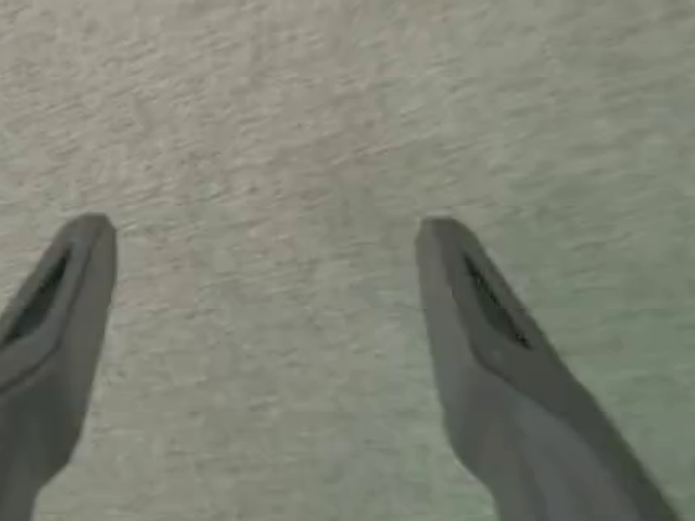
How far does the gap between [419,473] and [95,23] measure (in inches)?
3.72

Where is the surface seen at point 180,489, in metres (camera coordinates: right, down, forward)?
(-0.028, 0.038, 0.137)

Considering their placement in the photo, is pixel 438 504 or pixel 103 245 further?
pixel 438 504

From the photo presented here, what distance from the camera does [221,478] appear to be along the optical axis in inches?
5.29

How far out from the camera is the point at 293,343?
128 millimetres

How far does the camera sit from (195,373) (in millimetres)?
135

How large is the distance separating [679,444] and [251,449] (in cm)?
6.2

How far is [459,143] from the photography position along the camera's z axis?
0.382 feet

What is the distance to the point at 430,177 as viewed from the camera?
11.8 centimetres

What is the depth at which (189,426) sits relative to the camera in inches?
5.36

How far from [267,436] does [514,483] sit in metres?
0.058

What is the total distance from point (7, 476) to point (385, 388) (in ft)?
0.199

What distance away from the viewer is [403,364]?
12.1 centimetres

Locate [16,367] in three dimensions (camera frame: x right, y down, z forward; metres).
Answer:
(-0.034, 0.011, 0.081)

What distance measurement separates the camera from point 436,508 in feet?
0.400

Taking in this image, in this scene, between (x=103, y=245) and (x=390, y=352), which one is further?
(x=390, y=352)

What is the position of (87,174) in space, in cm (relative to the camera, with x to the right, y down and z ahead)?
(-4.8, -1.5, 14.1)

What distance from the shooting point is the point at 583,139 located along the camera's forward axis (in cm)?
11.0

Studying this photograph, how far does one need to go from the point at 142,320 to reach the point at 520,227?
66 mm
